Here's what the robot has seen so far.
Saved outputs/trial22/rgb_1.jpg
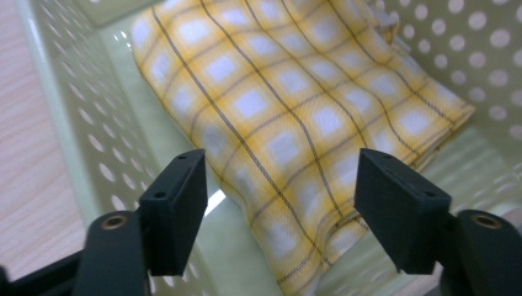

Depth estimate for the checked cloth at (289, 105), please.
About 13.6 centimeters
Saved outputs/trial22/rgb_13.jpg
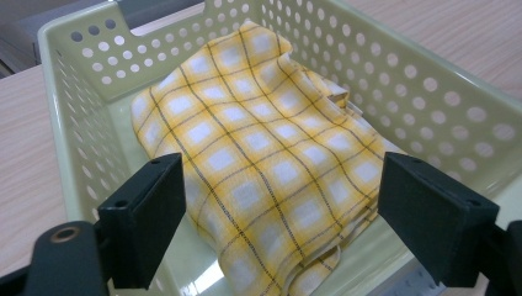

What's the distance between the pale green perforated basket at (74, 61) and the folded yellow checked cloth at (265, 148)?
About 19.8 centimeters
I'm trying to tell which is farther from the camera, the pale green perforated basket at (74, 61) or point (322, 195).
The pale green perforated basket at (74, 61)
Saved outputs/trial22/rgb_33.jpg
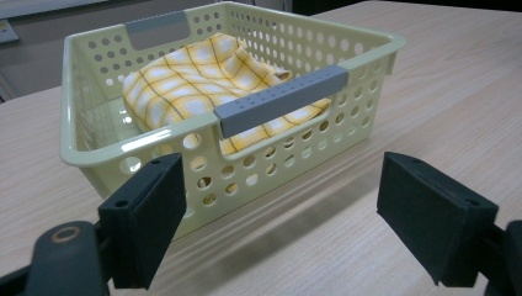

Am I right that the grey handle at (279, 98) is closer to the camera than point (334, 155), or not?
Yes
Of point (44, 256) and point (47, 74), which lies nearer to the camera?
Point (44, 256)
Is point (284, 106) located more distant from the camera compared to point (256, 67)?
No
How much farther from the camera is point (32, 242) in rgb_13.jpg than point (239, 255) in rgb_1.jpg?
4.3 centimeters
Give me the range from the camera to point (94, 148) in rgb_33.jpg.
About 15.0 centimeters
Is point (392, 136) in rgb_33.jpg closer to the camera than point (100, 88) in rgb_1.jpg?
No
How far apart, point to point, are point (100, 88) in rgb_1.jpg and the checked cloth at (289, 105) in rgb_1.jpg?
About 11.1 centimeters
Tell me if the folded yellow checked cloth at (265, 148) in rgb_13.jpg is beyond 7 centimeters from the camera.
Yes
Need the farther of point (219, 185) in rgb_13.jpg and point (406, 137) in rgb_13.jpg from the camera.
Point (406, 137) in rgb_13.jpg
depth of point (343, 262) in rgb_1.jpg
About 15.1 centimeters
